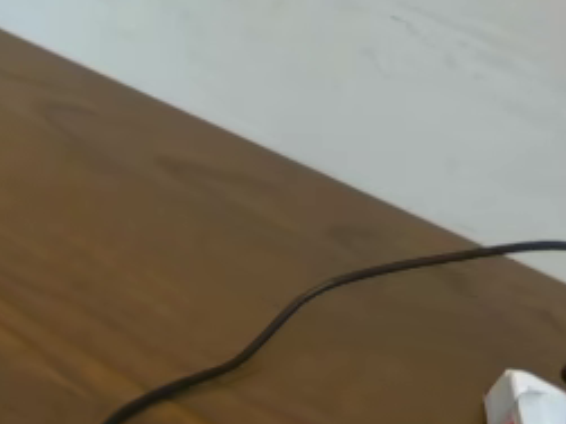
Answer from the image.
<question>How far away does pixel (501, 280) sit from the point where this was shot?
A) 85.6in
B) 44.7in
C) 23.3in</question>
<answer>C</answer>
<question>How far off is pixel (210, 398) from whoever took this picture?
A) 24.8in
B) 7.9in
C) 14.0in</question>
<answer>C</answer>
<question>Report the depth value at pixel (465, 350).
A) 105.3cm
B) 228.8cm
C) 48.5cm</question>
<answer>C</answer>
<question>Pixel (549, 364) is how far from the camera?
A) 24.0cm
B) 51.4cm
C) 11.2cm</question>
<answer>B</answer>
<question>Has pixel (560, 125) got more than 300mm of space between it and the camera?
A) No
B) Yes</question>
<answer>B</answer>
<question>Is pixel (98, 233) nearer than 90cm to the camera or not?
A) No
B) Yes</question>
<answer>B</answer>
